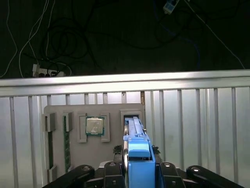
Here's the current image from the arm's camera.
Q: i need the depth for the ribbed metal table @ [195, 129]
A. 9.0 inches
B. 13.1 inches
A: B.
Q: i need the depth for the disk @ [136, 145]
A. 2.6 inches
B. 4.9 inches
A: B.
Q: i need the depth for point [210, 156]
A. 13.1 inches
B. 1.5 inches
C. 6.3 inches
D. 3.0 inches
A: A.
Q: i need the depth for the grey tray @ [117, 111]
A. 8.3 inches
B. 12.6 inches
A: B.
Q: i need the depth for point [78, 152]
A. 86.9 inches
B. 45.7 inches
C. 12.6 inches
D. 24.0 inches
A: C.
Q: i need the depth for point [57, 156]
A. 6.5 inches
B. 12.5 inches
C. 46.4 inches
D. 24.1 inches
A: B.
